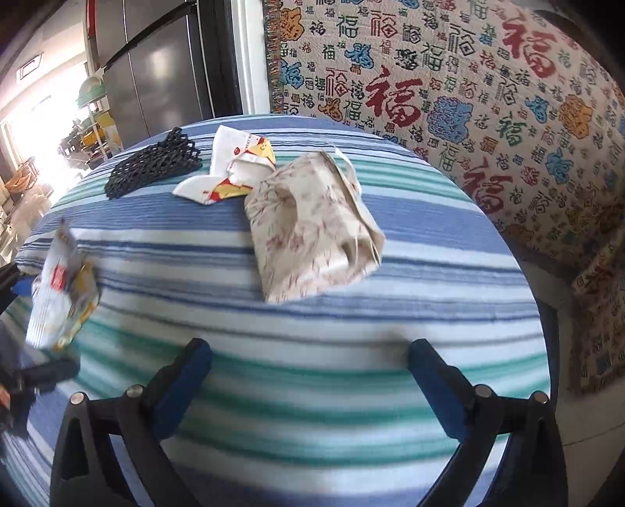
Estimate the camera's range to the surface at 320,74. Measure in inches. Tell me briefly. The surface at 320,74 appears at a camera distance of 15.8in.
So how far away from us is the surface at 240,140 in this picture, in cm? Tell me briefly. The camera sees the surface at 240,140 at a depth of 19.9cm.
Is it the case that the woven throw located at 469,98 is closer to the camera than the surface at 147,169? No
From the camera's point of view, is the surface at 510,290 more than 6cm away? Yes
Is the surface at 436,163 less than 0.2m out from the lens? No
